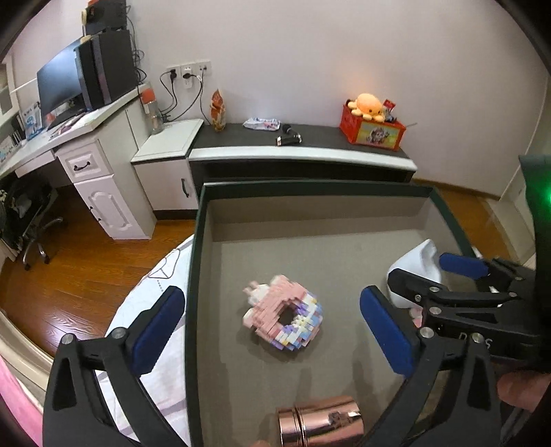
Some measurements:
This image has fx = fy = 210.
1. Less than 40 centimeters from the camera: is that where the big dark-rimmed box at (198,261) is? True or false?
True.
2. How far is it from the big dark-rimmed box at (198,261) over to the spot at pixel (290,86), in cm?
114
3. How far from the camera would you say the spot at pixel (98,165) is, in cm?
64
4. Please verify whether the lens is less than 40 centimeters from the spot at pixel (422,198). True or false?
True.
5. Tell me the distance from the viewpoint to the spot at pixel (451,225). [cm]
19
